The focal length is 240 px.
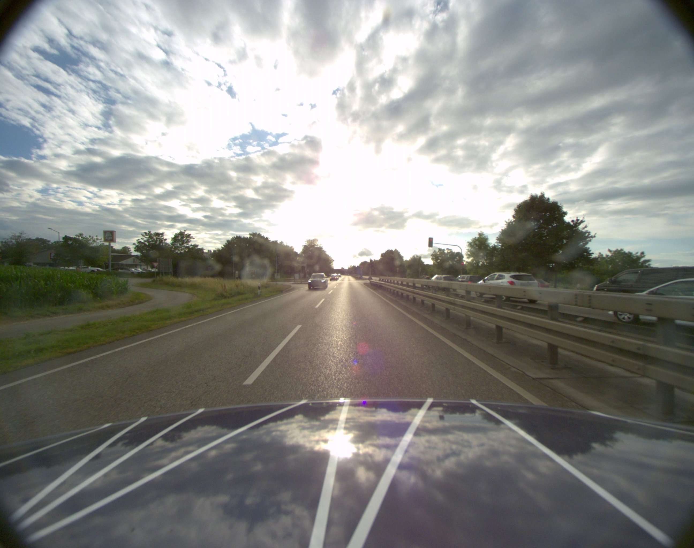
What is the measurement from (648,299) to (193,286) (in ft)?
117

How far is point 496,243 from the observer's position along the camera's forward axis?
103 feet

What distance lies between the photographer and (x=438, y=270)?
76529mm

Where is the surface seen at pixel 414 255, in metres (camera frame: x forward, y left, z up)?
(67.98, -18.52, 6.02)

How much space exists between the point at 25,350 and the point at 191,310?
20.9 ft

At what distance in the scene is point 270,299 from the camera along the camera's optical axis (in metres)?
16.9

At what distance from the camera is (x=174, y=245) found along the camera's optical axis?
63.3m

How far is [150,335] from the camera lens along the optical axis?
23.3 ft

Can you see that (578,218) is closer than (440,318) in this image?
No

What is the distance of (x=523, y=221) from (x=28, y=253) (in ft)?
276

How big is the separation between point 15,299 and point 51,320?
1.49 metres

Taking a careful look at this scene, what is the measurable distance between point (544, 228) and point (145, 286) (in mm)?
50176

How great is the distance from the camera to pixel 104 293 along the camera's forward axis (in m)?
17.2

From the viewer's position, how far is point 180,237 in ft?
215

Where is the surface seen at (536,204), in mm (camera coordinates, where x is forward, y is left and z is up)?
(30433, -23519, 9002)

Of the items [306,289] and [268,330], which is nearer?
[268,330]

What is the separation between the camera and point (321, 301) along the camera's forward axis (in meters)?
14.7

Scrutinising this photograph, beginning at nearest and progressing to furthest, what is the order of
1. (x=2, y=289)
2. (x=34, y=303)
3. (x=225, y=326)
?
(x=225, y=326), (x=2, y=289), (x=34, y=303)

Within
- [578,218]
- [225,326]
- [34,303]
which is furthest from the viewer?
[578,218]

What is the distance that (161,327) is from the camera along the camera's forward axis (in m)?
8.16

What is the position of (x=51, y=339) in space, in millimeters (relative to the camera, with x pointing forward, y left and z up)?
(7622, 9290, -1959)

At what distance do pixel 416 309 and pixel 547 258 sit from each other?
2668 cm
